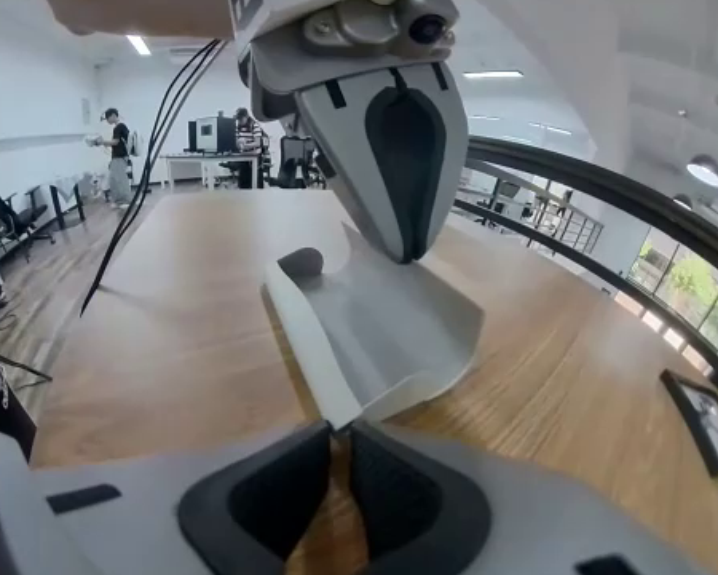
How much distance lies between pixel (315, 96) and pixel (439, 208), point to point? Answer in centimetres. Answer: approximately 9.0 cm
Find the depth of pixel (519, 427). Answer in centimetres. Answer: approximately 12.4 cm
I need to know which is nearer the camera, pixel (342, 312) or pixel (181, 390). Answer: pixel (181, 390)
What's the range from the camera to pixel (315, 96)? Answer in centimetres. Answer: approximately 9.1 cm
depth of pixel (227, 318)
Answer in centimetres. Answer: approximately 16.6 cm
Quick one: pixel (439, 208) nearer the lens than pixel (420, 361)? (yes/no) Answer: yes
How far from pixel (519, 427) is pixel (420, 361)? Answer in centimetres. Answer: approximately 7.9 cm
